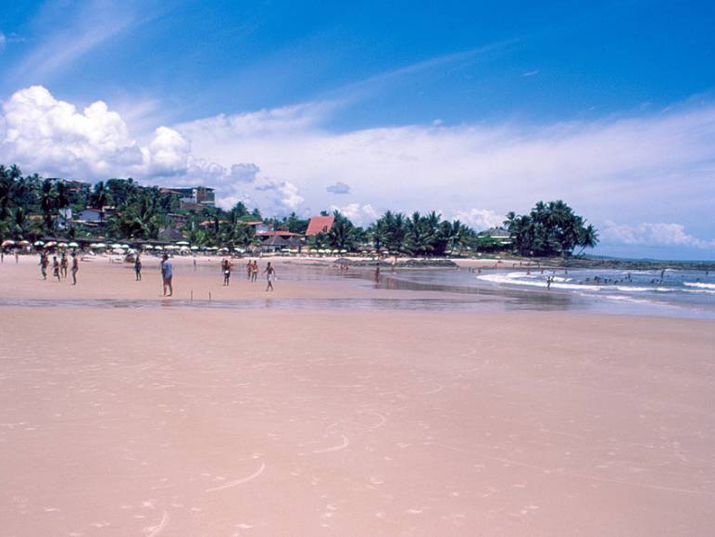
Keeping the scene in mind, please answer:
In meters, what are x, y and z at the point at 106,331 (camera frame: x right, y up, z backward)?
(-5.90, -1.48, -13.02)

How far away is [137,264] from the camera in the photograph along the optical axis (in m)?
32.3

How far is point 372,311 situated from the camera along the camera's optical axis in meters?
21.3

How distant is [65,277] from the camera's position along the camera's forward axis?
32841 millimetres

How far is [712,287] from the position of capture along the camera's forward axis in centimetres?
4919

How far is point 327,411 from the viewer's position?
7345mm

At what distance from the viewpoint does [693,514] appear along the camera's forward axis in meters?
4.87

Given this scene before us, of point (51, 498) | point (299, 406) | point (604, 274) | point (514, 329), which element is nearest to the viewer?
point (51, 498)

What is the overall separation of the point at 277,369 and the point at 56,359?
3861mm

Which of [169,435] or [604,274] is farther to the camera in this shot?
[604,274]

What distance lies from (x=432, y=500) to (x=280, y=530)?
138 cm

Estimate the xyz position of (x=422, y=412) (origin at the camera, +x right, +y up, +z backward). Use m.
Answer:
(0.86, -1.90, -7.52)

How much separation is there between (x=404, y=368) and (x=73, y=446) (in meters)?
6.00

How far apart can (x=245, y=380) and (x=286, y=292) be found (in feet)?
66.4

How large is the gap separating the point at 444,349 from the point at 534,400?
4298mm

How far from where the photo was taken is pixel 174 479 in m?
5.01

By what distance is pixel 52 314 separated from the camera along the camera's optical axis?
15.9m

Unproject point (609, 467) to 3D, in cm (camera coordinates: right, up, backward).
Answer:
(254, -201, -582)

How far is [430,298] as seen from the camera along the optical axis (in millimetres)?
28817

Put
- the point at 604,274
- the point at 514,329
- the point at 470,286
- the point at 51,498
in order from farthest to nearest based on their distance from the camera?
the point at 604,274 > the point at 470,286 > the point at 514,329 > the point at 51,498

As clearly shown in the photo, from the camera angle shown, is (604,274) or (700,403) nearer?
(700,403)

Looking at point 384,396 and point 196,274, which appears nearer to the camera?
point 384,396

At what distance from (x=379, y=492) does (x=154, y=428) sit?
113 inches
